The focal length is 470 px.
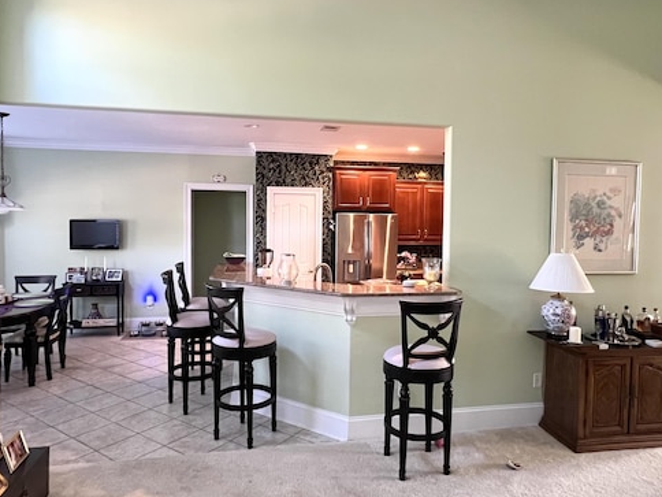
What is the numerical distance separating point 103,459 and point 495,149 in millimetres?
3441

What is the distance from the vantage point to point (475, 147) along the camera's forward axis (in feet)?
11.2

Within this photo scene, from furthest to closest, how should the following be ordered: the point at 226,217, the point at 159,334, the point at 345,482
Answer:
1. the point at 226,217
2. the point at 159,334
3. the point at 345,482

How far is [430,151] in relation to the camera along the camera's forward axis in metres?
6.88

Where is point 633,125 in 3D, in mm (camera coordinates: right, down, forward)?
(2390, -973, 3607)

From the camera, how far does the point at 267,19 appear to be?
3.09 metres

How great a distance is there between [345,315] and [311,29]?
1992mm

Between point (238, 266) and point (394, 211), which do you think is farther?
point (394, 211)

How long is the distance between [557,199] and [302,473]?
2.65 metres

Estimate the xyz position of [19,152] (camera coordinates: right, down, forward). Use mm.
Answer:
(-4367, -1352, 6621)

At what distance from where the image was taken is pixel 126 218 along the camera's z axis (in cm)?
695

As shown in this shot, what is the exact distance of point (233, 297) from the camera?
3.16 metres

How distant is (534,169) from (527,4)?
47.8 inches

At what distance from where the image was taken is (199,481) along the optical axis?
9.29ft

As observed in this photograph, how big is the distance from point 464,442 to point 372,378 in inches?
30.5

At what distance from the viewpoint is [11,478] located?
7.70ft

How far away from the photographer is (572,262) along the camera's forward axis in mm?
3164

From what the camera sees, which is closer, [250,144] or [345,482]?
[345,482]

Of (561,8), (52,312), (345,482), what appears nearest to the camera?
(345,482)

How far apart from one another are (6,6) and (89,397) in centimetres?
312

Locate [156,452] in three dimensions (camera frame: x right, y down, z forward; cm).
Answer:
(-117, 136, 321)

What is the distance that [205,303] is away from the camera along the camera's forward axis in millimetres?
4545
